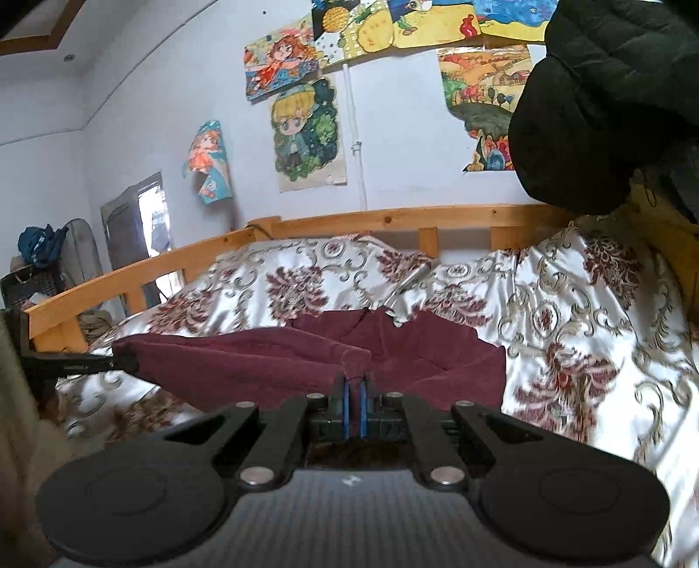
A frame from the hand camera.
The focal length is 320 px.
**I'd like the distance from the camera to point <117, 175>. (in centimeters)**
146.4cm

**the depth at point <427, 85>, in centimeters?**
72.2cm

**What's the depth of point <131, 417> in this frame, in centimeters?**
38.5cm

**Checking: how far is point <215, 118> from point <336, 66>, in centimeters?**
54.6cm

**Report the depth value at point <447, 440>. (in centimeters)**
6.9cm

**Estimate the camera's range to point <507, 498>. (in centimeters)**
4.5cm

